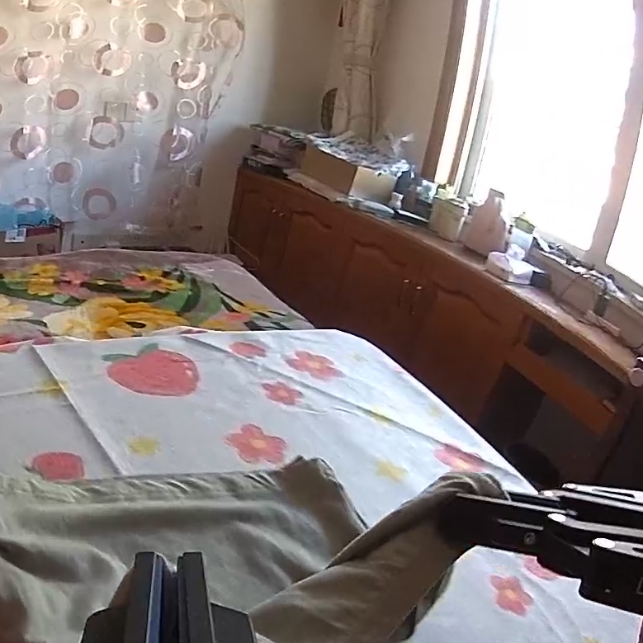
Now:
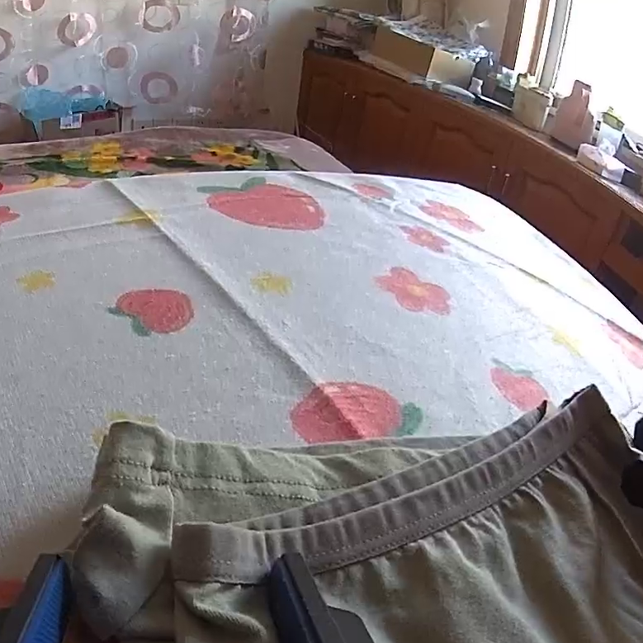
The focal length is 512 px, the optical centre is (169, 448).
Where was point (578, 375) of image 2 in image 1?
[391, 498]
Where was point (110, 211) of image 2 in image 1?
[32, 378]
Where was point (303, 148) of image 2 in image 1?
[226, 271]
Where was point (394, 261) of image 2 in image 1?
[246, 418]
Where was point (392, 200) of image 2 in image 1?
[263, 356]
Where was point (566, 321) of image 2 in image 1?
[395, 453]
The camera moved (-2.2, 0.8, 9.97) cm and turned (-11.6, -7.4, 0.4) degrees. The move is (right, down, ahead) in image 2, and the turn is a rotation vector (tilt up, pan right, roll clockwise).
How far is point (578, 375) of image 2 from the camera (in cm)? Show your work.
Same point in image 1: (391, 498)
Lens distortion: too large to triangulate
Estimated depth: about 19.7 cm
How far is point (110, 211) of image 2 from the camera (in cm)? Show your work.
Same point in image 1: (32, 378)
Lens distortion: too large to triangulate
Estimated depth: about 27.3 cm
